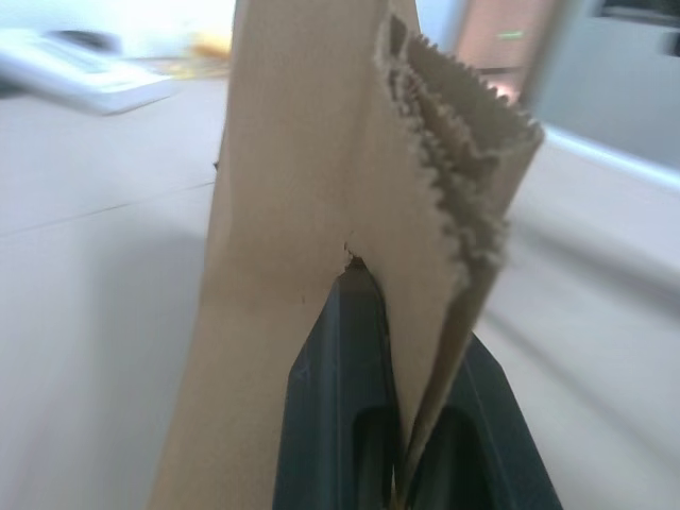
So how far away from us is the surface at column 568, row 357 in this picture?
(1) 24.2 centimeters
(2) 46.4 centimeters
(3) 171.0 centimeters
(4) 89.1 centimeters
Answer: 1
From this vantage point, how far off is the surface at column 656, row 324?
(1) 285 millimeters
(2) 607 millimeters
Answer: 1
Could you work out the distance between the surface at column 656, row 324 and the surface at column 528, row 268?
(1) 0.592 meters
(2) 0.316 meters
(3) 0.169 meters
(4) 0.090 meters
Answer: 4
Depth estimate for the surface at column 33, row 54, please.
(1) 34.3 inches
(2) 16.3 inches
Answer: 2
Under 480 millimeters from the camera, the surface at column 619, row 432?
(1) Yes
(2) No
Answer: 1
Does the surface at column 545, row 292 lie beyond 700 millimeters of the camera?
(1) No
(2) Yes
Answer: 1
